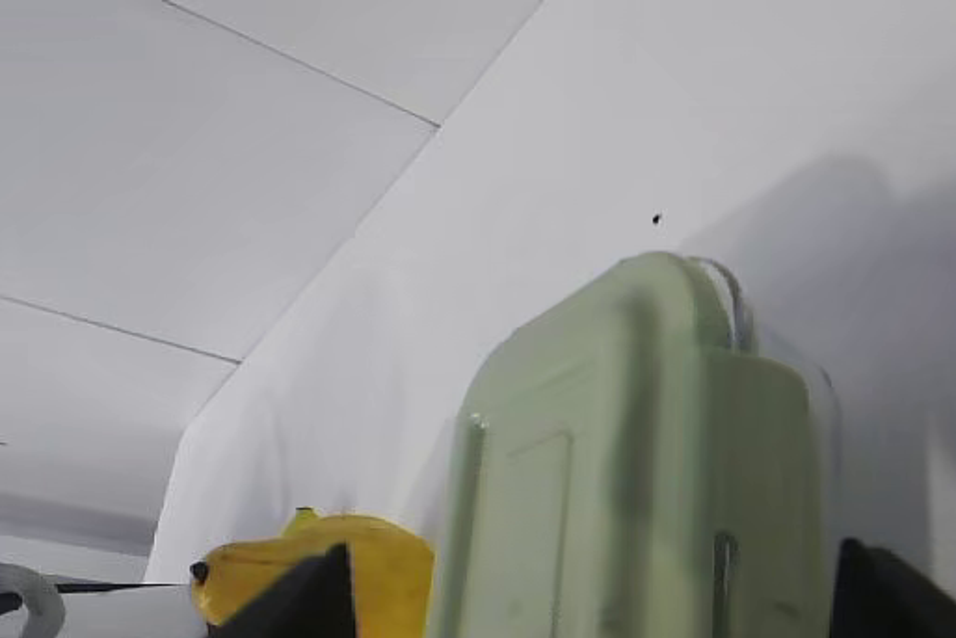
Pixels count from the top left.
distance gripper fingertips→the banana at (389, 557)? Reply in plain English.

Around 22 cm to the banana at (389, 557).

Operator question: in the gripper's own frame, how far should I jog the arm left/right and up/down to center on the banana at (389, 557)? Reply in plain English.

Go 7 cm left and 11 cm down.

